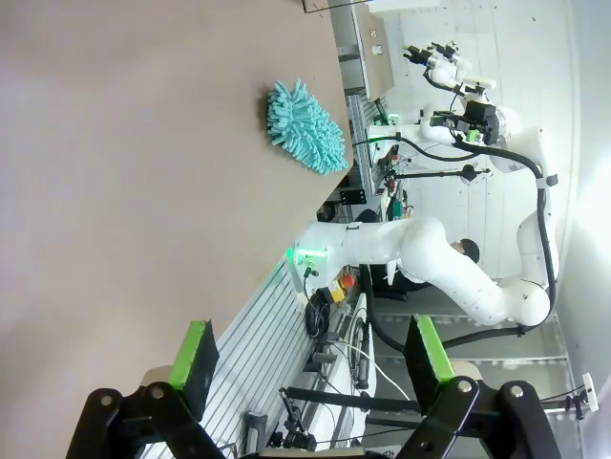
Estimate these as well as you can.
The duster at pixel (303, 126) is how far from the camera? (in cm) 54.4
Point (194, 14) closer than 20 centimeters to the lens? no
What's the distance between point (169, 382) and the duster at pixel (303, 126)? (in cm) 49.9
